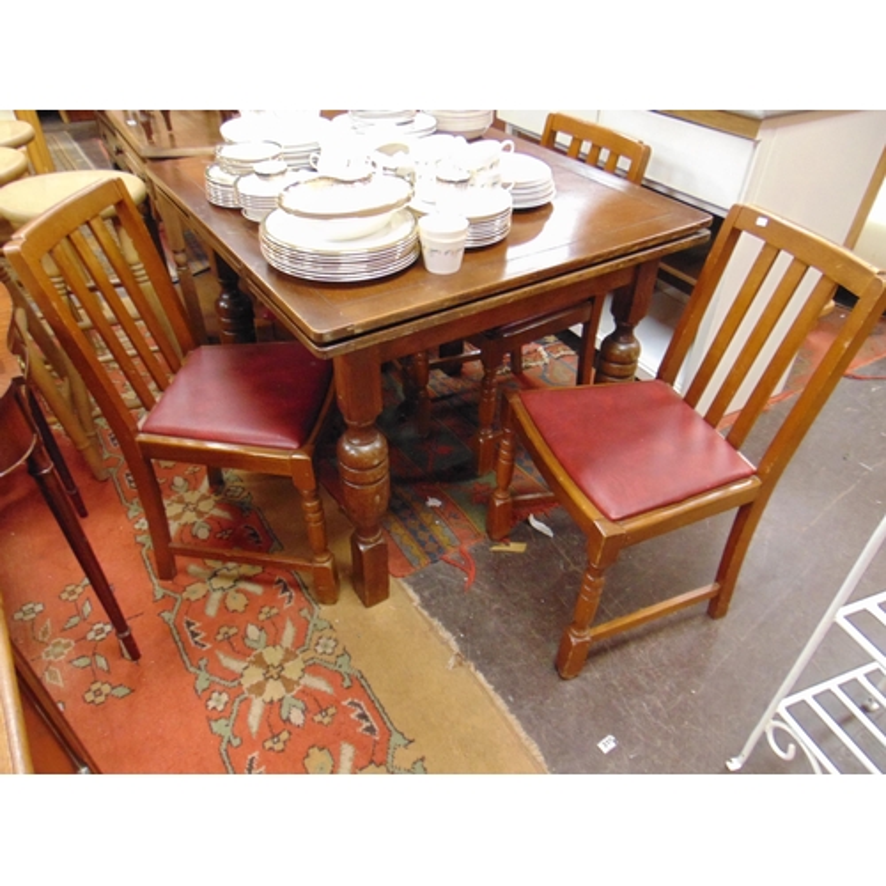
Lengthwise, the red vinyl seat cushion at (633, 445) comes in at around 0.4 meters.
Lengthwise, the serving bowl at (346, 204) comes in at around 0.2 meters.
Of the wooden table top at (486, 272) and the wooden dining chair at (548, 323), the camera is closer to the wooden table top.
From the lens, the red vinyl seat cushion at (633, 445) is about 1.6 meters away.
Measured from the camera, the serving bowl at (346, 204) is 1.4 meters away.
